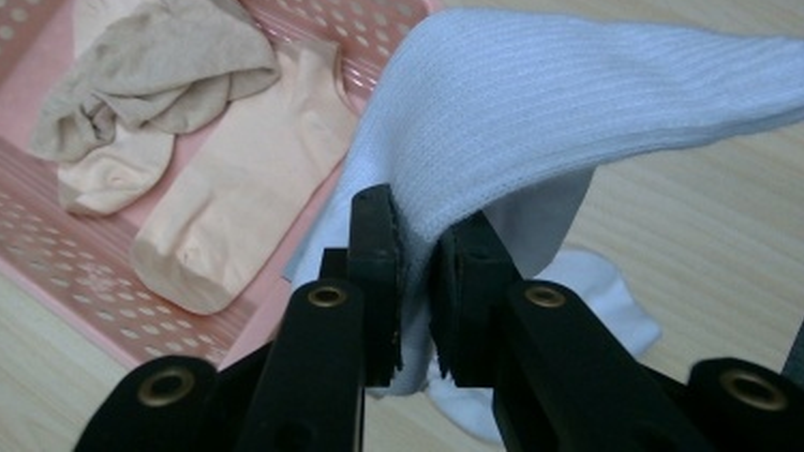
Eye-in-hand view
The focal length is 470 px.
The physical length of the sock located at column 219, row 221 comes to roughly 172mm.
